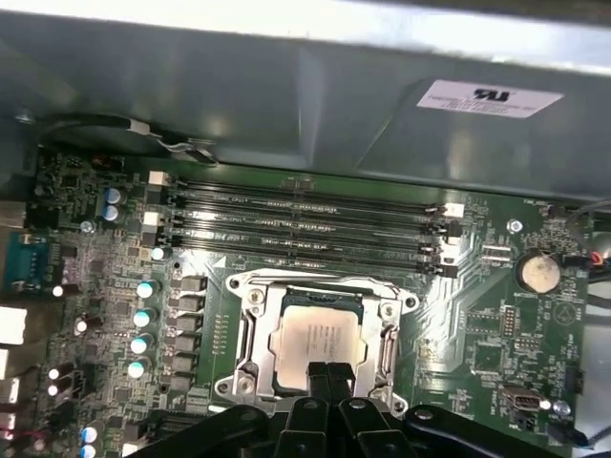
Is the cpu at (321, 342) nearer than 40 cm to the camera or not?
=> yes
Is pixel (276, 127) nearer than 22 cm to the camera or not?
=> yes
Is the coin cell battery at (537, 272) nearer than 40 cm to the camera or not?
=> yes
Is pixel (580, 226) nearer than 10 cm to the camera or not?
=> no
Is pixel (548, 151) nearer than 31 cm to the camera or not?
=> yes
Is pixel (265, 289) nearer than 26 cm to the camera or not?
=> yes
